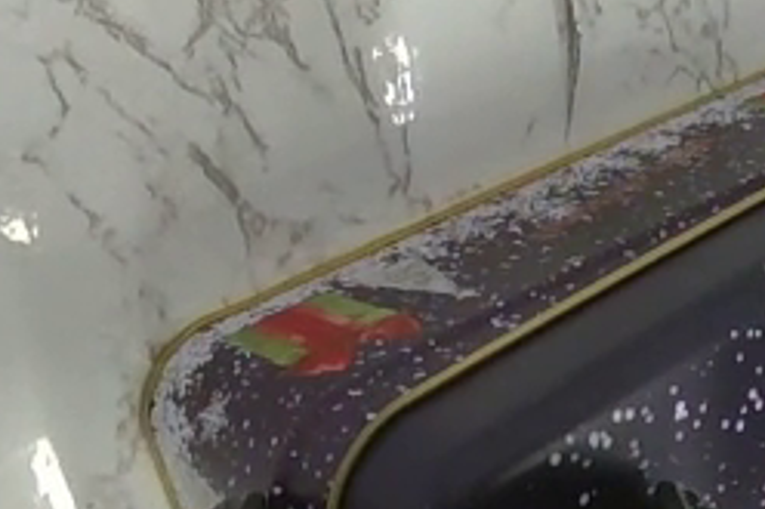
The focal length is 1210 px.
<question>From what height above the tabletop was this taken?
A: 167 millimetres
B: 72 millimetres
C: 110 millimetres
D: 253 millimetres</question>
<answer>A</answer>
